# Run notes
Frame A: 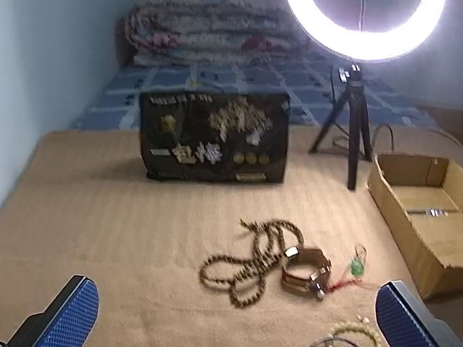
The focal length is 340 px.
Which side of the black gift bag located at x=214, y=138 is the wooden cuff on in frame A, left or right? Right.
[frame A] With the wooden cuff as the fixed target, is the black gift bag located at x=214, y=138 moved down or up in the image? Down.
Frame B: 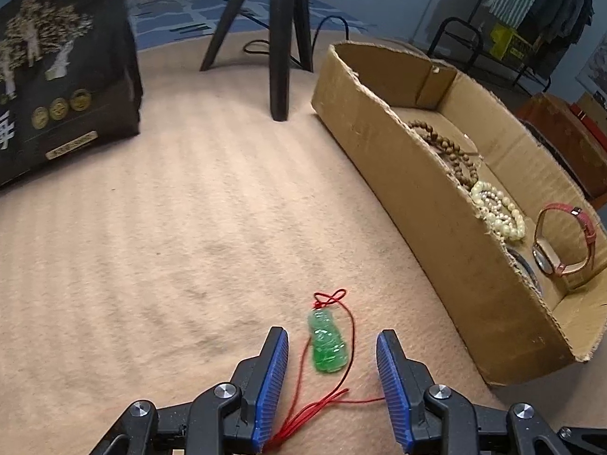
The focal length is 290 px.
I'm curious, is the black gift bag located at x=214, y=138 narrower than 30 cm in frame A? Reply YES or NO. YES.
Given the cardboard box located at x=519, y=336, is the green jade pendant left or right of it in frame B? Left.
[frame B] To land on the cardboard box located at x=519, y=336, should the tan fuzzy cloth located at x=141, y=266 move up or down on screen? Down.
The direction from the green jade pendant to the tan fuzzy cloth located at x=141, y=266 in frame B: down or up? Up.
